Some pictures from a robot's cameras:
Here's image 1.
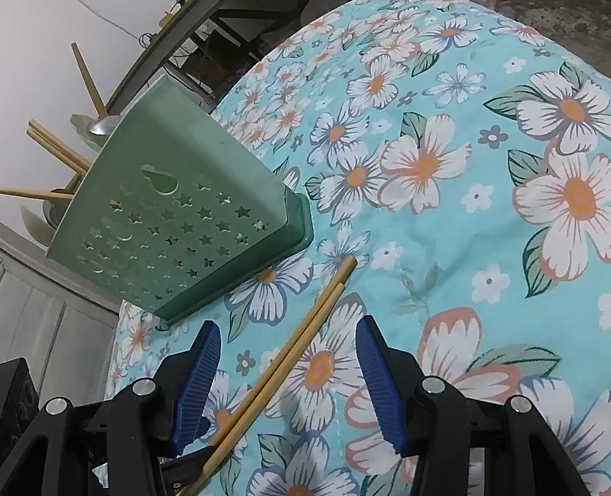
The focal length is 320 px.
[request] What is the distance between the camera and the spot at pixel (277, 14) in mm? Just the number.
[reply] 1339
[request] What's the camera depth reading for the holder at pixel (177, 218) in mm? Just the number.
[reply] 191
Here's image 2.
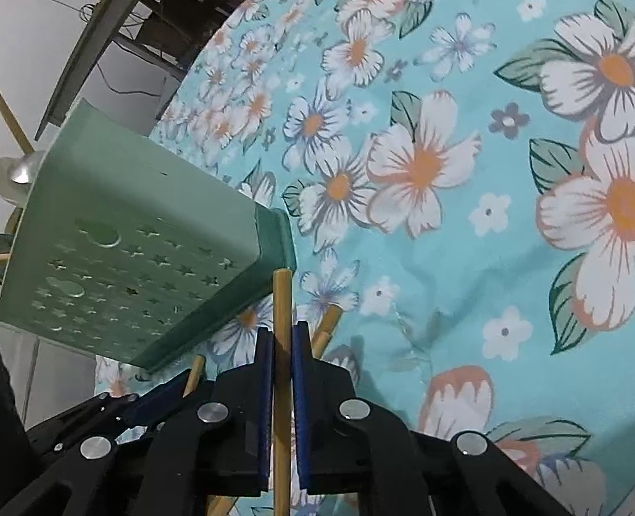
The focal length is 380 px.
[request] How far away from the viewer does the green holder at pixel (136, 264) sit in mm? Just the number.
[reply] 186
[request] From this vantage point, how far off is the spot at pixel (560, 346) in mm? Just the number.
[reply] 101
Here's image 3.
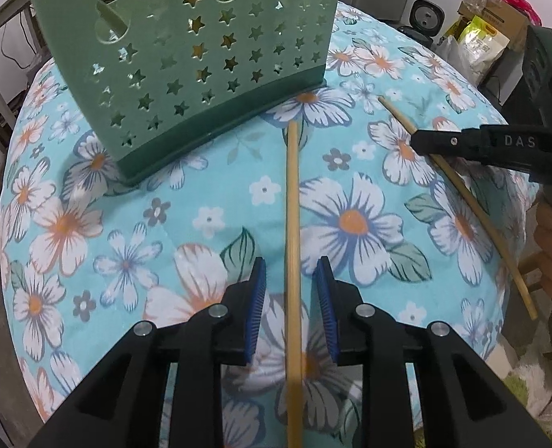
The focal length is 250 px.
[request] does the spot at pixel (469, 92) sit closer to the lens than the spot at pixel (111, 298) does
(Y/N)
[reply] N.
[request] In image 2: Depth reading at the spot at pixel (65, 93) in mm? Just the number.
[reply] 787
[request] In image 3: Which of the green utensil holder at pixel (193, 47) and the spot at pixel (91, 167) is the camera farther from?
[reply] spot at pixel (91, 167)
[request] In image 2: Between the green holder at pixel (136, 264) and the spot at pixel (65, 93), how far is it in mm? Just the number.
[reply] 944
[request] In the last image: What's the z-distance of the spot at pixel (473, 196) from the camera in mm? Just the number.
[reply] 147
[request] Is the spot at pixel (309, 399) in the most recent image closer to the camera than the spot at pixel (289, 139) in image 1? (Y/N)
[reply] Y.
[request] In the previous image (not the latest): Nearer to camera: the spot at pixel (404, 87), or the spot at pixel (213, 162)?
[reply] spot at pixel (404, 87)
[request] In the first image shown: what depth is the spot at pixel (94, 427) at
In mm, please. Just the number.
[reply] 61
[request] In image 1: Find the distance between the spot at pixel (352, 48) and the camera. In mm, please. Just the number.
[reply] 317
